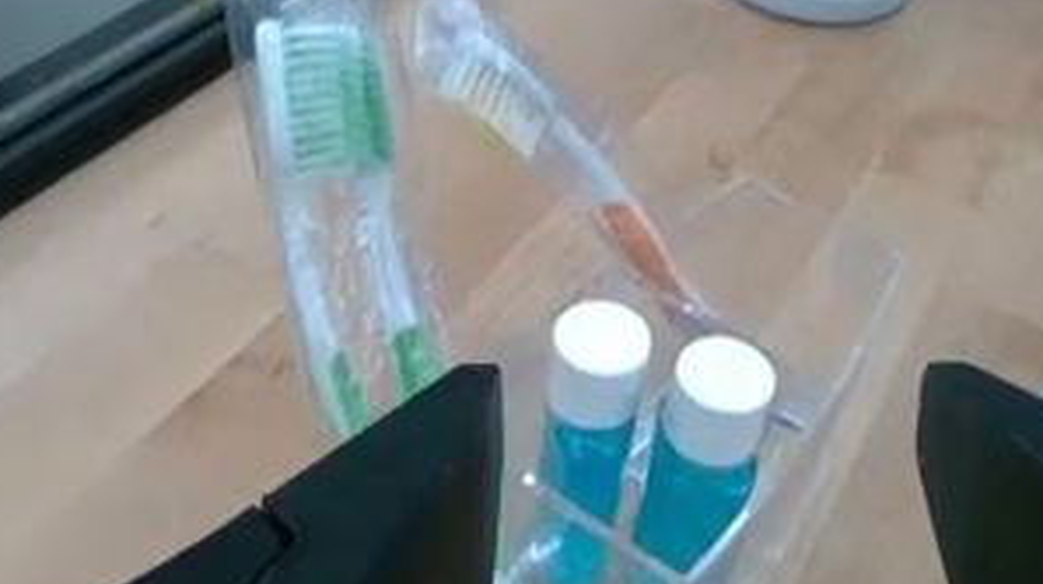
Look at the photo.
The physical length of the white cap at 726,379 comes to roughly 2.9 cm.
The physical width of the white cap at 726,379 comes out to 1.9 cm.
The camera is separated from the white cap at 726,379 by 24.1 cm.
